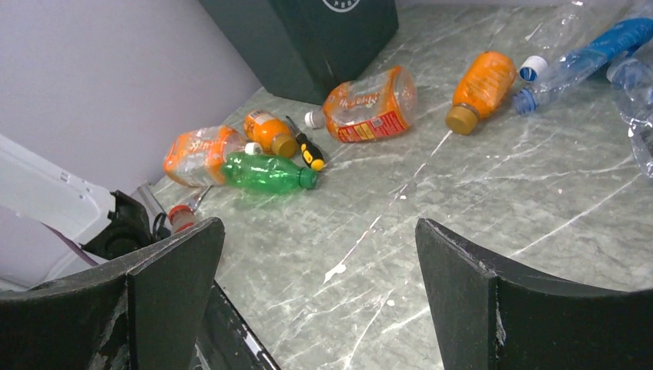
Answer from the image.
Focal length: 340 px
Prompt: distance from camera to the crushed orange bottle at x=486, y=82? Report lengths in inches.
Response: The crushed orange bottle at x=486, y=82 sits about 17.7 in away.

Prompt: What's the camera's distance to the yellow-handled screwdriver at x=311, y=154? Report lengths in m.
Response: Close to 0.536 m.

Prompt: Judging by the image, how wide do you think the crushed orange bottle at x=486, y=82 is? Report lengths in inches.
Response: 2.4 in

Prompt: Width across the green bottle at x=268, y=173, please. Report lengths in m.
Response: Best guess: 0.059 m.

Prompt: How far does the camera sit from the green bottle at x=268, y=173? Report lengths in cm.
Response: 52.5 cm or so.

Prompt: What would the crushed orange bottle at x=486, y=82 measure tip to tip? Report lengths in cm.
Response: 12.3 cm, roughly.

